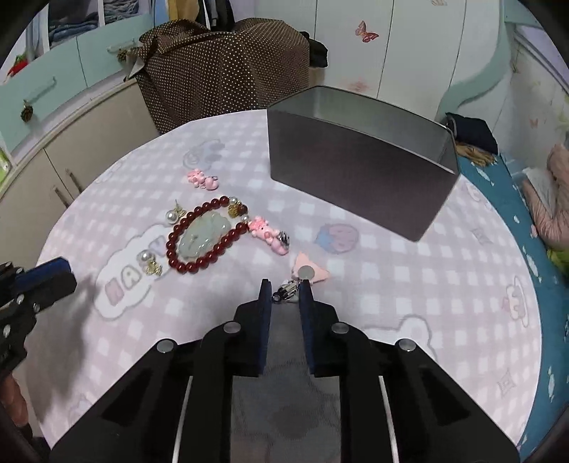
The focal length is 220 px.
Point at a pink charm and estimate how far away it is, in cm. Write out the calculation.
Position in the image: (259, 229)
Edges: (250, 221), (288, 250)
Size in pixels = √((288 - 250)² + (250 - 221)²) = 48 px
Physical size ≈ 3.5 cm
Depth = focal length × physical size / size in pixels = 220 × 3.5 / 48 = 16.0 cm
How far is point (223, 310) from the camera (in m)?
0.123
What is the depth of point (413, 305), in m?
0.121
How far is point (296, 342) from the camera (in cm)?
11.2
